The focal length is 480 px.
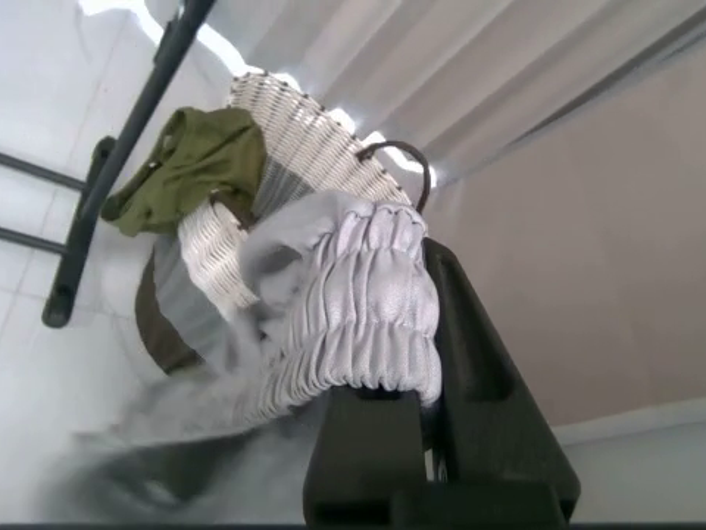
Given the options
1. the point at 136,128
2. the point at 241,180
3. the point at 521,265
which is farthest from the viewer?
the point at 521,265

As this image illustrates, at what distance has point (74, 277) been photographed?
85.9 centimetres

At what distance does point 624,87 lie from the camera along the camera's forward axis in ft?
3.949

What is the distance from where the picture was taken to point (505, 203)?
134.9 cm

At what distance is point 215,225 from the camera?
0.612 meters

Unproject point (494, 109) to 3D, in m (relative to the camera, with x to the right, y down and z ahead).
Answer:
(0.478, -0.522, 1.580)

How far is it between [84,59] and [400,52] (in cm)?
80.8

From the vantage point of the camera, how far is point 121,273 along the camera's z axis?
0.934 m

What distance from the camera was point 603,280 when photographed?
107.6 cm

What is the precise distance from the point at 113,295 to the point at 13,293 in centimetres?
15.5

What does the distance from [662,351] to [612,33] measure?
942mm

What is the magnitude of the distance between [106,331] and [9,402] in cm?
17.8

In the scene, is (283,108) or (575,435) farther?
(575,435)

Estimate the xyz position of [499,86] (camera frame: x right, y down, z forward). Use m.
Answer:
(0.465, -0.568, 1.491)

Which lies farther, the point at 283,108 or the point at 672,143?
the point at 672,143

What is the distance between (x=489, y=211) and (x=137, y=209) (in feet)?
3.375

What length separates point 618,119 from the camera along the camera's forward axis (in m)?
1.178

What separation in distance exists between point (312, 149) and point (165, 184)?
326 mm

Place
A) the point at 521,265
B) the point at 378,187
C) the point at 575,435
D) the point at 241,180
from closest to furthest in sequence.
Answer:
the point at 241,180 → the point at 378,187 → the point at 575,435 → the point at 521,265

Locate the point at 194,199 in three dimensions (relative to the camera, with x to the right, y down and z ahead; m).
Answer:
(-0.195, -0.081, 0.595)

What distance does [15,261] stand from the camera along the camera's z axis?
0.826 m

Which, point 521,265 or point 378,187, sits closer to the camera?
point 378,187

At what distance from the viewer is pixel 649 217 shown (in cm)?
104.6
